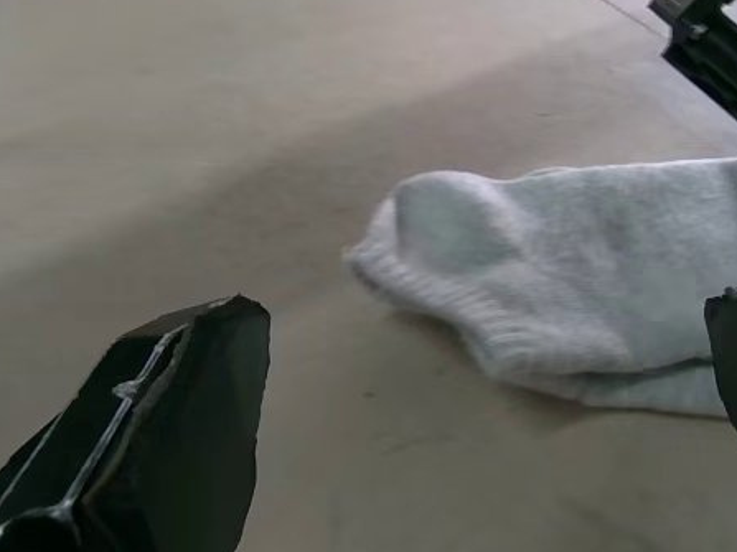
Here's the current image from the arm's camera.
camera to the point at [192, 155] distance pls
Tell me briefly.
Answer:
The depth is 10.7 inches.
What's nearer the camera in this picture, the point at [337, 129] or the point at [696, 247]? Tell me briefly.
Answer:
The point at [696, 247], by the look of it.
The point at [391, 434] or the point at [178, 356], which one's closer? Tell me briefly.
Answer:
The point at [178, 356] is in front.
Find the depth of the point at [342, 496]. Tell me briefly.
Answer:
6.3 inches from the camera.
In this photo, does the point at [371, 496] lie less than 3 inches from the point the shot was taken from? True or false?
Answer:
False
